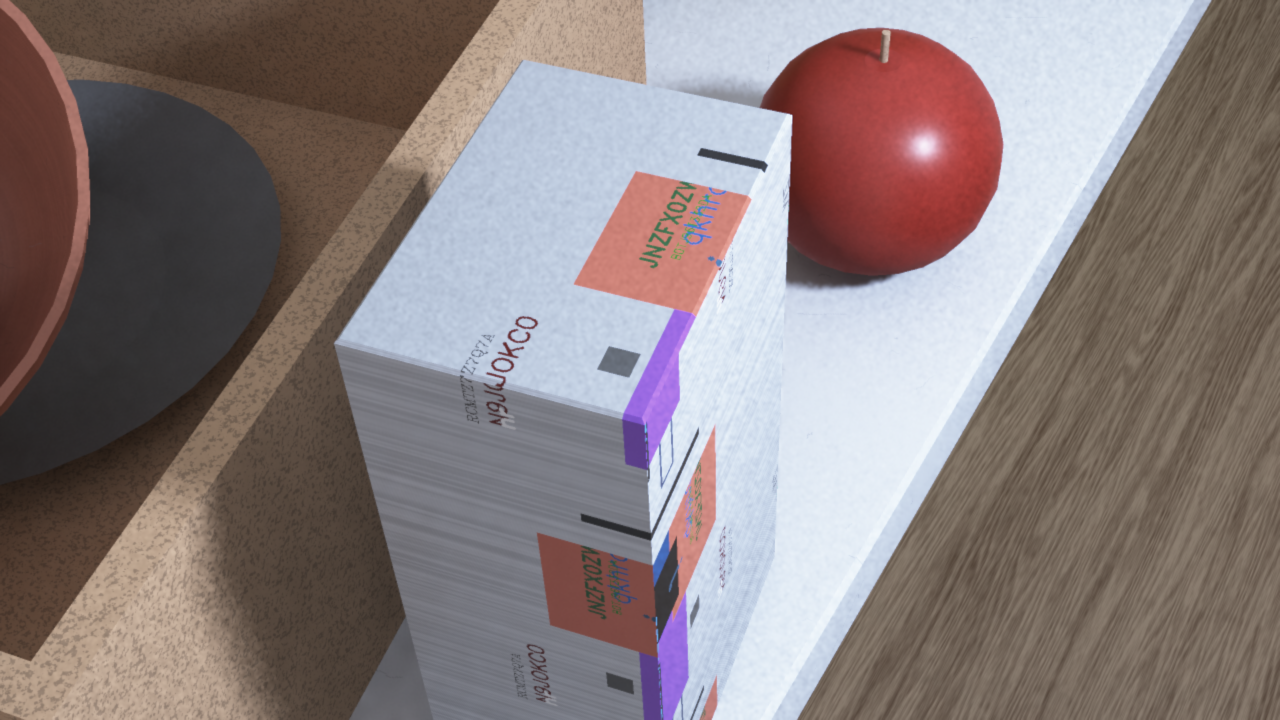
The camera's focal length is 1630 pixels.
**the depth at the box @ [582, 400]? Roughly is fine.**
~0.29 m

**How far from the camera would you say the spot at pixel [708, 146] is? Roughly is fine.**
~0.33 m

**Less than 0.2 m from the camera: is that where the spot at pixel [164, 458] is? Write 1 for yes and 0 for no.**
0

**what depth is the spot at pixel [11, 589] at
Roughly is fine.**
~0.45 m

